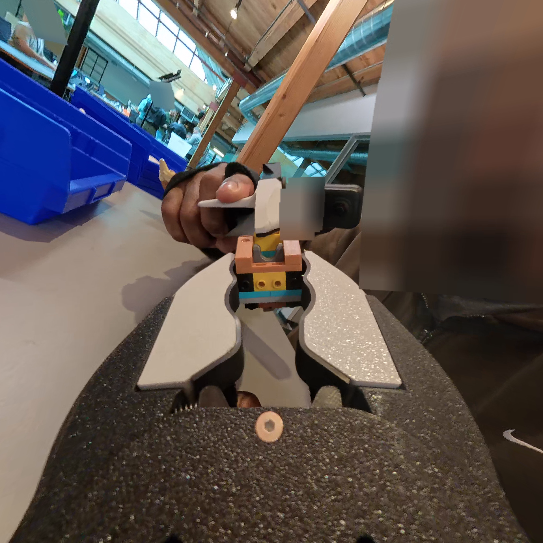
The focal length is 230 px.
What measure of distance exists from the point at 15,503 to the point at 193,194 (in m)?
0.197

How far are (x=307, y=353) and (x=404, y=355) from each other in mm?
29

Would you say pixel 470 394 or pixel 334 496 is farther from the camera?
pixel 470 394

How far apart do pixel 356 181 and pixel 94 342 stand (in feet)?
15.368

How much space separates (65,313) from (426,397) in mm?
222

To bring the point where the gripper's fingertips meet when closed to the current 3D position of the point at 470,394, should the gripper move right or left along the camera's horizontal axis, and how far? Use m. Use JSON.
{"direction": "right", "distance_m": 0.185}

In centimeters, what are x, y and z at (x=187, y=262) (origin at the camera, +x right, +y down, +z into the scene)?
(-13.9, -1.5, 37.4)

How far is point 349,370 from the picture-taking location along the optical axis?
0.065 metres

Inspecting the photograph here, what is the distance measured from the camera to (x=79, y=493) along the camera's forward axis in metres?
0.043

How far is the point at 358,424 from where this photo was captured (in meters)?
0.050

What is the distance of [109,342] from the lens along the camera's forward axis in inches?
6.73

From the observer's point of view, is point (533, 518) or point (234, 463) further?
point (533, 518)

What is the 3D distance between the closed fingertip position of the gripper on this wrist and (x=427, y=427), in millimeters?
108

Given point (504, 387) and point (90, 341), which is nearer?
point (90, 341)

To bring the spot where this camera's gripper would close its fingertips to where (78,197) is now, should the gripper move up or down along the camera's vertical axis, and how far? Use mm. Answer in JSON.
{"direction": "up", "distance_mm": 69}

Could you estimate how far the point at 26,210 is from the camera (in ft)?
0.714

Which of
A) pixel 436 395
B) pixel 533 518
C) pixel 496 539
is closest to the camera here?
pixel 496 539

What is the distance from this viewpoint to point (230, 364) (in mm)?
71

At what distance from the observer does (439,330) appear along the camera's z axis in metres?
0.242

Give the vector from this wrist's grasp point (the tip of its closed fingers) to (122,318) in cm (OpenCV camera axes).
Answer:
(-12.9, 5.0, 5.4)

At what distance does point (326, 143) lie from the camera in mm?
4279

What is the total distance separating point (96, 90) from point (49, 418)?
7080 mm

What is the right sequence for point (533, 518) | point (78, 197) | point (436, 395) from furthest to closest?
1. point (78, 197)
2. point (533, 518)
3. point (436, 395)

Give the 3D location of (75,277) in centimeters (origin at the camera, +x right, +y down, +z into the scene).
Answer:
(-17.6, 0.5, 20.5)

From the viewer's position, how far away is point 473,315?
21.2cm

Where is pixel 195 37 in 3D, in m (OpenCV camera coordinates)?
(-1.522, -4.673, 4.549)

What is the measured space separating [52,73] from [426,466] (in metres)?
5.078
